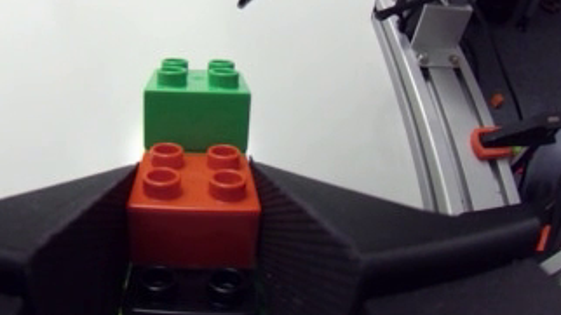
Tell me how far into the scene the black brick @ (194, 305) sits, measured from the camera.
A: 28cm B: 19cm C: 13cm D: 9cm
D
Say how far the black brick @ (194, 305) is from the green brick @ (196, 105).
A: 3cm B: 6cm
B
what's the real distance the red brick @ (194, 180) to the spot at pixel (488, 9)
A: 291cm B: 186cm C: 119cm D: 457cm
B
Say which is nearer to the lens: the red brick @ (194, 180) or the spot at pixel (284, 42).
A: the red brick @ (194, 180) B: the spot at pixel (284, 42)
A
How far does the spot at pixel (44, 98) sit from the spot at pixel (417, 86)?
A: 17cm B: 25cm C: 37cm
C
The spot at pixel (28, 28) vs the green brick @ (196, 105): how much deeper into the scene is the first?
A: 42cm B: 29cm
B
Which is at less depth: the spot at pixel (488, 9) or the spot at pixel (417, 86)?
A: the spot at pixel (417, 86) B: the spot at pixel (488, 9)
A
